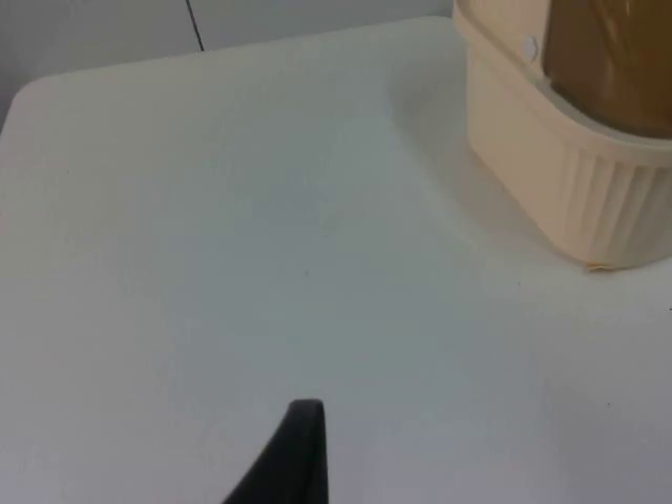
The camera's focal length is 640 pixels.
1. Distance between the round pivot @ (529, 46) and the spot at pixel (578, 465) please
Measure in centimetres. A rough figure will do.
27 cm.
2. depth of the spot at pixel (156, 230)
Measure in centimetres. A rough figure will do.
56 cm.
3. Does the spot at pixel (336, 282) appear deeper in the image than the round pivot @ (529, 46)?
Yes.
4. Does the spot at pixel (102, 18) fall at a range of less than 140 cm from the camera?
Yes.
